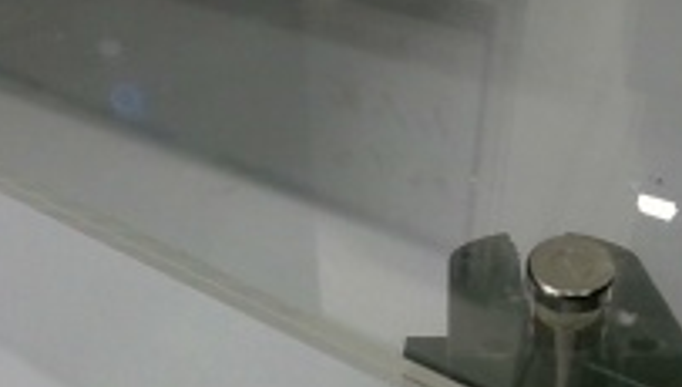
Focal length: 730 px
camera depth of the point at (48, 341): 16 centimetres
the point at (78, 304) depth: 16 centimetres
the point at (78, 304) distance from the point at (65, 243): 2 centimetres
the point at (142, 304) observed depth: 16 centimetres
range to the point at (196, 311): 15 centimetres
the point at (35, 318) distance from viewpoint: 17 centimetres
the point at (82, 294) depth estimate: 17 centimetres
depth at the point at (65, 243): 18 centimetres
